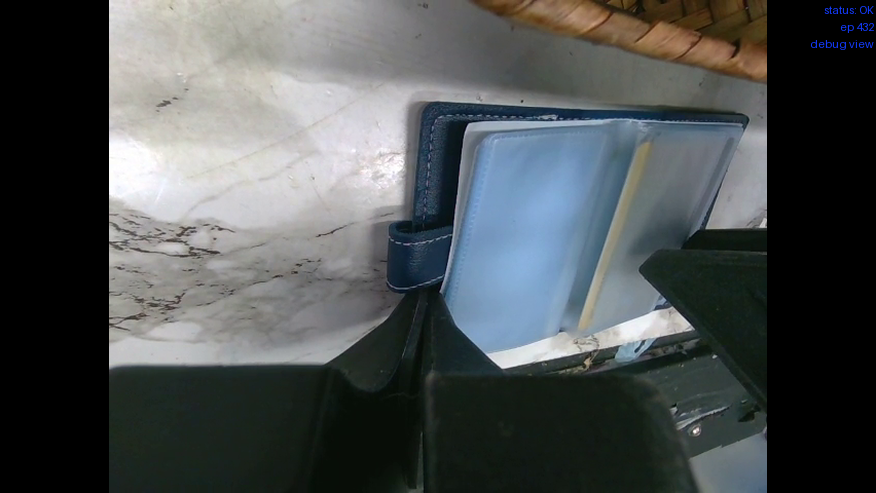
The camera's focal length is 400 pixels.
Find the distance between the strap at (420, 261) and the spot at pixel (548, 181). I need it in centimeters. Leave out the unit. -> 5.5
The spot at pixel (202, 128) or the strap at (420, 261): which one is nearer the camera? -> spot at pixel (202, 128)
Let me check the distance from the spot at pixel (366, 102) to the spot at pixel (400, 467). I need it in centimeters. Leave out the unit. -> 9.4
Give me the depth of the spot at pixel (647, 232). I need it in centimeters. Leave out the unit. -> 17.0
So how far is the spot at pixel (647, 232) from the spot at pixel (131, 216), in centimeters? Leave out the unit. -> 18.2
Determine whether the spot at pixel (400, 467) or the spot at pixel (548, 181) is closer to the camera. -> spot at pixel (400, 467)
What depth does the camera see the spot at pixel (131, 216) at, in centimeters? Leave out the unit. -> 10.4
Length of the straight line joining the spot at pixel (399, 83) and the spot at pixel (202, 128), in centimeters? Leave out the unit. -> 5.4
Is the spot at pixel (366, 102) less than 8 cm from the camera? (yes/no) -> No.
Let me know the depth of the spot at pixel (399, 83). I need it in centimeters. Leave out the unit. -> 11.6
